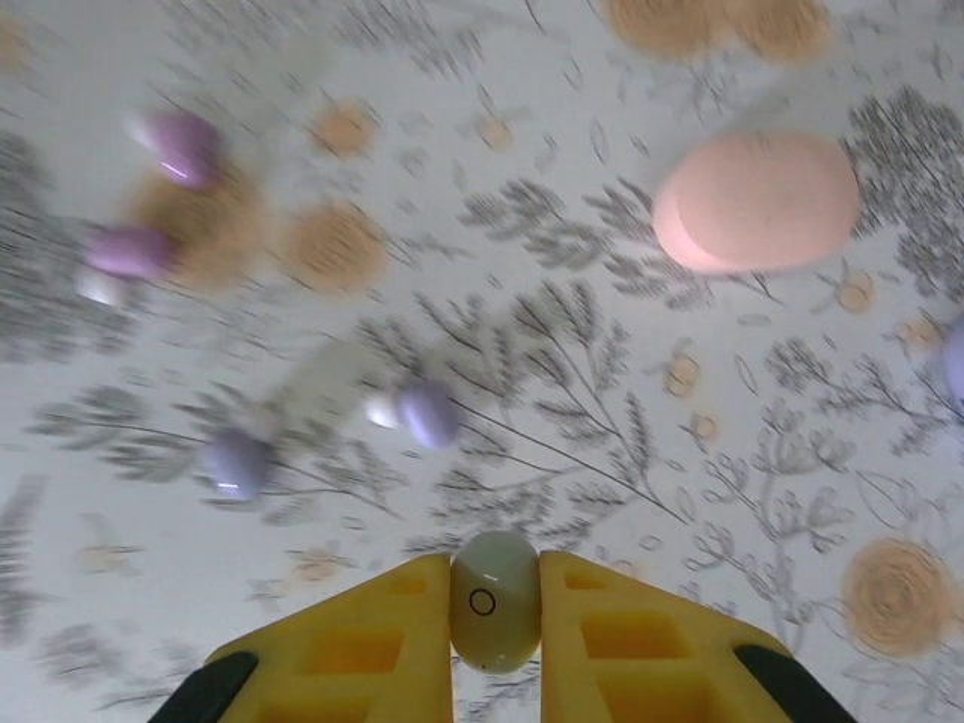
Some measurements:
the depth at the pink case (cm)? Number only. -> 17.1
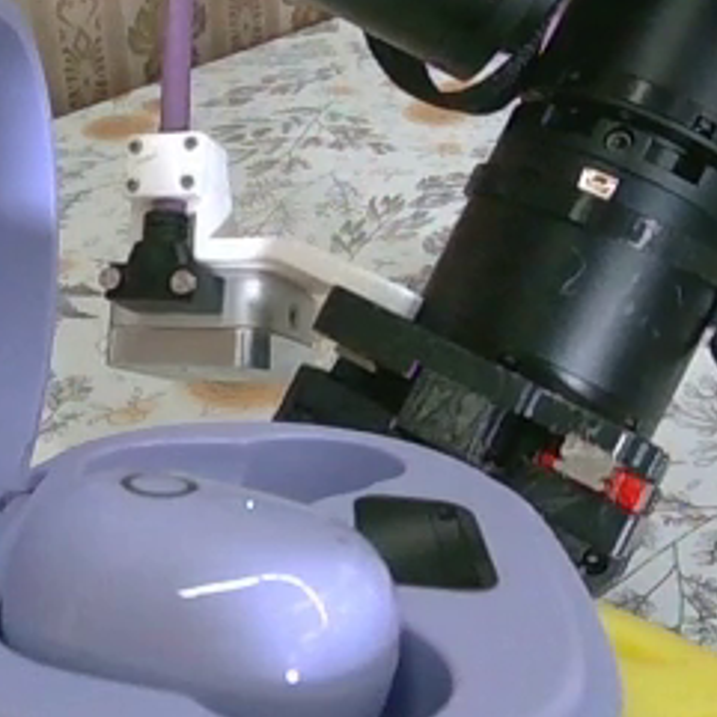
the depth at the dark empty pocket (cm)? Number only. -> 9.1
